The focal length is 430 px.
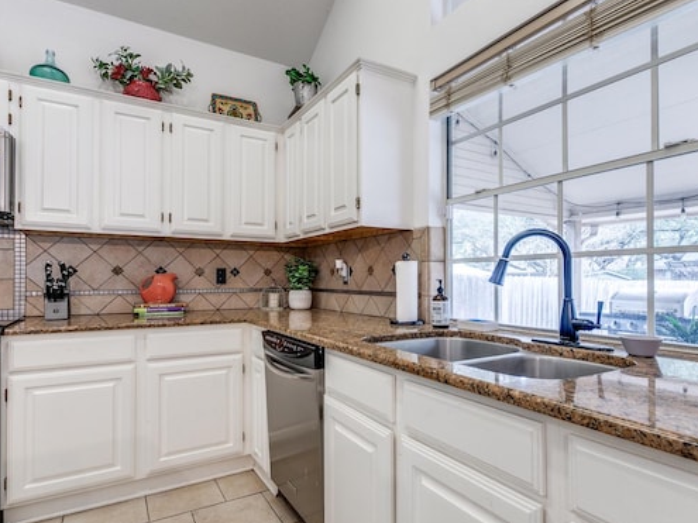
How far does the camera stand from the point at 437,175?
2.24m

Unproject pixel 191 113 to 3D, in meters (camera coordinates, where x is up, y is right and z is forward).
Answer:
(0.93, -0.99, 2.71)

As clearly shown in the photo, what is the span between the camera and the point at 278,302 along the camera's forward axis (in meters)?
3.20

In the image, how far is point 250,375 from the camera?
8.14ft

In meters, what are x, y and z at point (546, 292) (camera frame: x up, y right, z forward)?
(-0.13, 0.85, 1.81)

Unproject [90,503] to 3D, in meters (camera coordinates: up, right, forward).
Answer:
(-1.23, -1.31, 2.16)

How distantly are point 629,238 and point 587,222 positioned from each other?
0.18 metres

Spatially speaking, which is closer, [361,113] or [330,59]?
[361,113]

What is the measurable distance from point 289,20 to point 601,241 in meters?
2.57

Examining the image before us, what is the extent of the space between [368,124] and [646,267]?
137 centimetres

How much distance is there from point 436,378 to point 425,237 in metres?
1.21

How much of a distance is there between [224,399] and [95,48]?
7.73 ft

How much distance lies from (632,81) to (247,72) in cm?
260

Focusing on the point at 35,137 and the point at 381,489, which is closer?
the point at 381,489

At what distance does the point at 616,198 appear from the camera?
1.57m

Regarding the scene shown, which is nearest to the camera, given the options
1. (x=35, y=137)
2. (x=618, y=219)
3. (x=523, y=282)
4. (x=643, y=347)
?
(x=643, y=347)

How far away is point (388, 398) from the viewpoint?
1.33 meters

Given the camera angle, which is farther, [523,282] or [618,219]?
[523,282]

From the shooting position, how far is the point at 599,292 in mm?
1608

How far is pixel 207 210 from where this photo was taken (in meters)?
2.77

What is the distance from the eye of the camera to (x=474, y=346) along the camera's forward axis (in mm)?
1785

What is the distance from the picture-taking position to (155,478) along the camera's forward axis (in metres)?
2.30

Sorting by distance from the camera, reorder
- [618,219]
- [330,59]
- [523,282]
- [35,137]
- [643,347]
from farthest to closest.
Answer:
[330,59] → [35,137] → [523,282] → [618,219] → [643,347]
